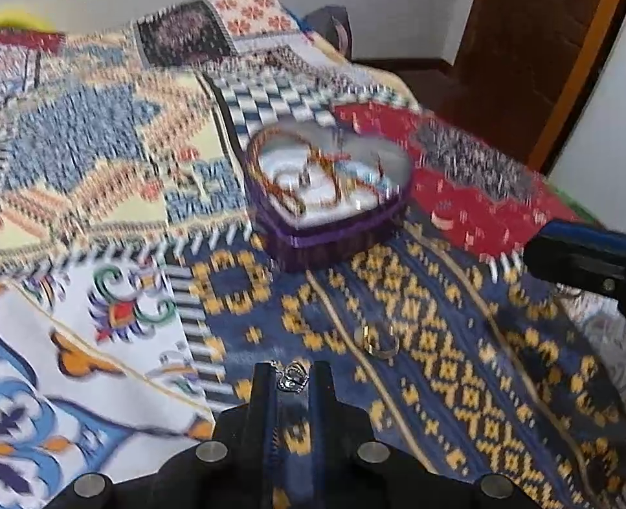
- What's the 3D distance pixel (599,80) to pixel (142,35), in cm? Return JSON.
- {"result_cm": 114.7}
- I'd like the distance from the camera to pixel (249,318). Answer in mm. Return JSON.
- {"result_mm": 183}
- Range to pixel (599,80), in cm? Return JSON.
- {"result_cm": 83.6}
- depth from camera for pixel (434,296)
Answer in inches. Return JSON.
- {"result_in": 7.7}
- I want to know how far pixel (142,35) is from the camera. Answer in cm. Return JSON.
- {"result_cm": 59.0}
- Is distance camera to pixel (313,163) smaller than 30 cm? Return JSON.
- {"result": true}
